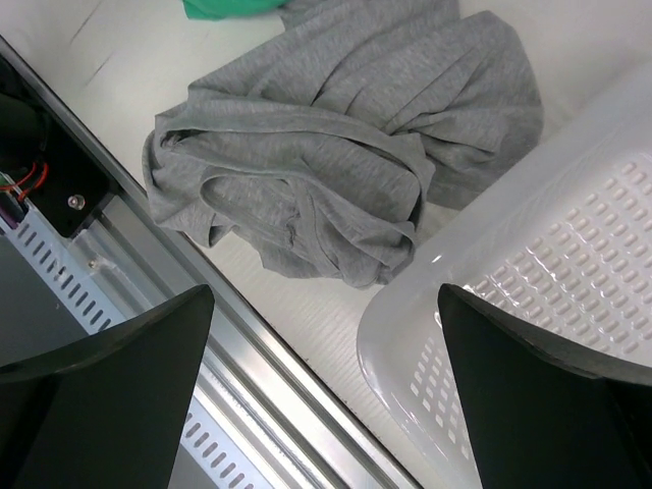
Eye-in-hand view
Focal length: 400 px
Operator: From the viewpoint of someone looking out from the camera, is the white basket @ (551, 245) on their right or left?
Robot: Right.
Operator: If the gripper moved a little to the left in this view, would it get closer to the silver screw @ (75, 201)?
Robot: Yes.
